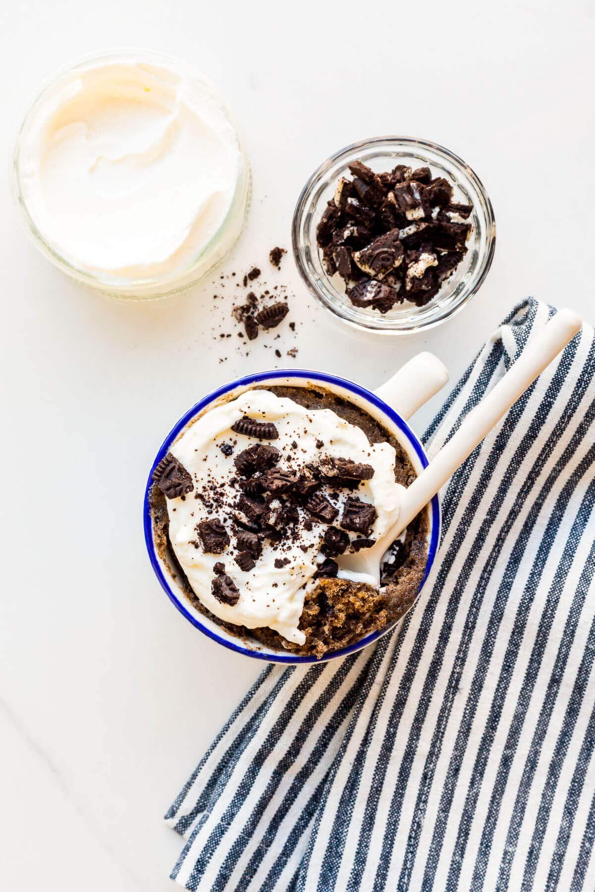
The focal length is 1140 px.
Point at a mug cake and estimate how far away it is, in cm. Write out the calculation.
Pixel: (288, 518)
Endpoints: (192, 419), (390, 623)
Span in the image = sqrt((390 - 192)**2 + (623 - 419)**2) = 284 px
Actual span ~ 8.6 cm
Distance = focal length * actual span / span in the image = 1140 * 8.6 / 284 = 34.5 cm
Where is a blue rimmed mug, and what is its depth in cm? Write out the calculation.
Pixel: (368, 401)
Endpoints: (189, 621), (422, 353)
Span in the image = sqrt((422 - 189)**2 + (621 - 353)**2) = 355 px
Actual span ~ 11.1 cm
Distance = focal length * actual span / span in the image = 1140 * 11.1 / 355 = 35.6 cm
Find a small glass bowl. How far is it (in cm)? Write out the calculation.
Pixel: (206, 250)
Endpoints: (89, 56), (174, 294)
Span in the image = sqrt((174 - 89)**2 + (294 - 56)**2) = 253 px
Actual span ~ 8.9 cm
Distance = focal length * actual span / span in the image = 1140 * 8.9 / 253 = 40.1 cm
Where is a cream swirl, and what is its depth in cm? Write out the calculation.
Pixel: (128, 169)
Endpoints: (93, 63), (168, 276)
Span in the image = sqrt((168 - 93)**2 + (276 - 63)**2) = 226 px
Actual span ~ 8.0 cm
Distance = focal length * actual span / span in the image = 1140 * 8.0 / 226 = 40.4 cm
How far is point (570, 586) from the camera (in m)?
0.40
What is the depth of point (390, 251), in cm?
38.3
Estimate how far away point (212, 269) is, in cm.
41.5
